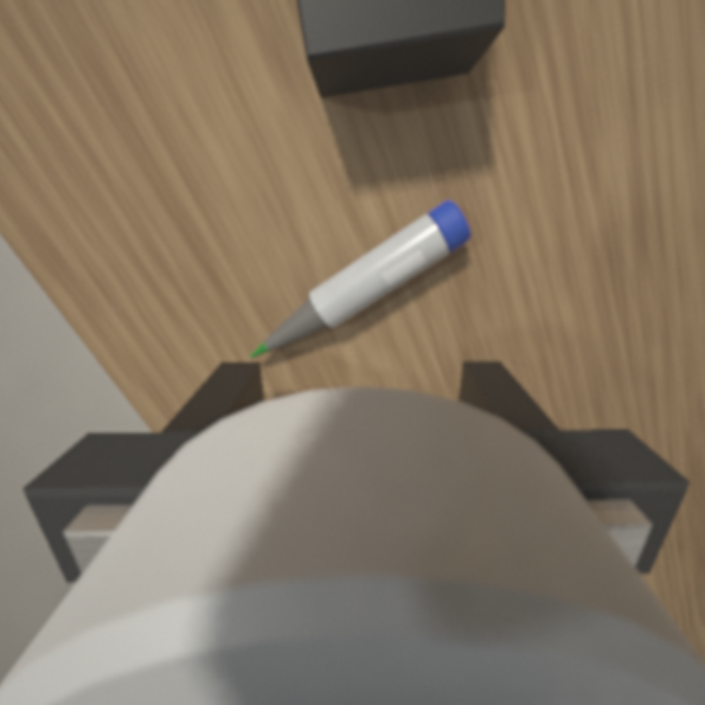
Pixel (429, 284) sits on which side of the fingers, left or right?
right

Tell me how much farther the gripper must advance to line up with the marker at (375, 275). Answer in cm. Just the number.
1.1

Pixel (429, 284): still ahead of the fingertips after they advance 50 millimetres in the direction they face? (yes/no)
no

